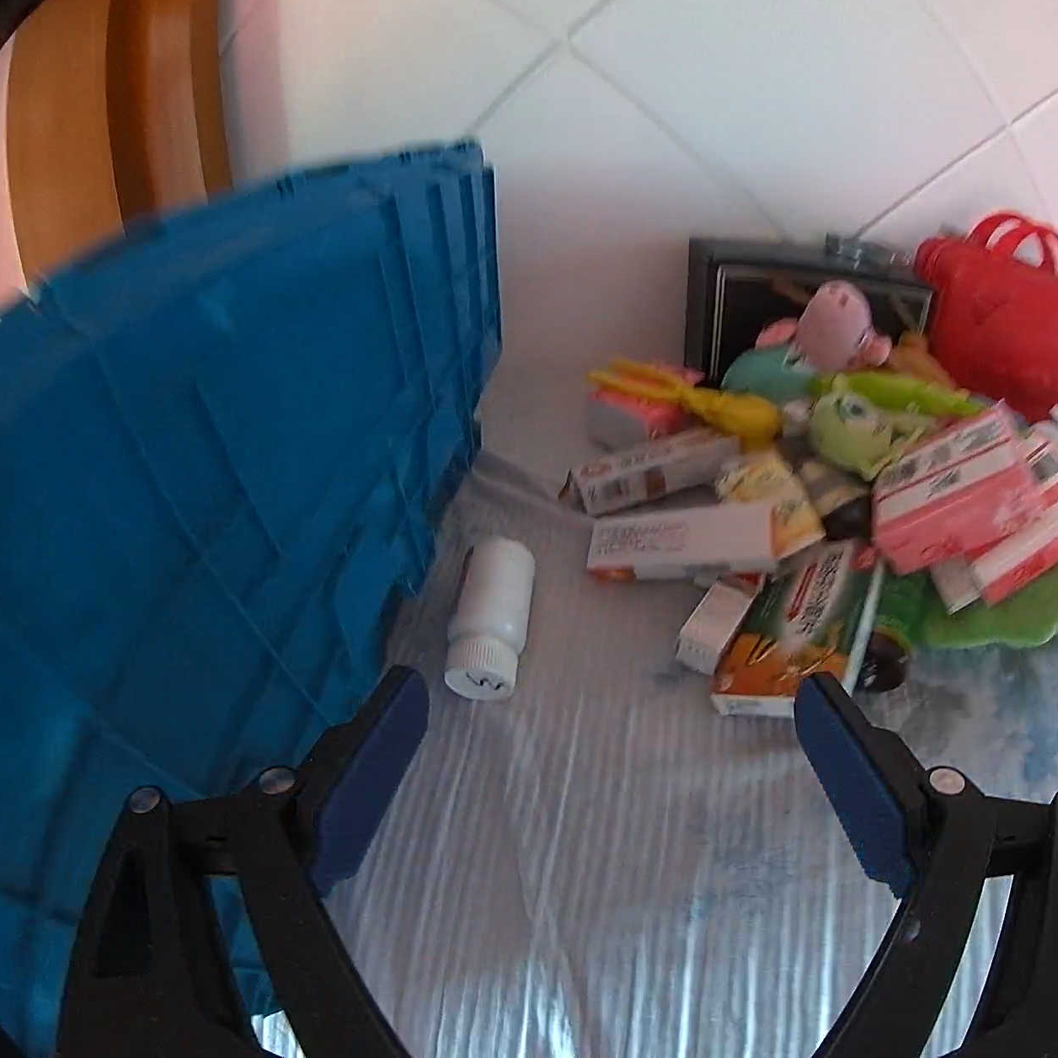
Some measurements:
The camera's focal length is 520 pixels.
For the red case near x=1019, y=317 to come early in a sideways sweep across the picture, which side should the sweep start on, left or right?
right
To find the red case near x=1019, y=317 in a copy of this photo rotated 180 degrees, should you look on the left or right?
left
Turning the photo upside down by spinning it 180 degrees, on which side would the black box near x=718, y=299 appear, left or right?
left
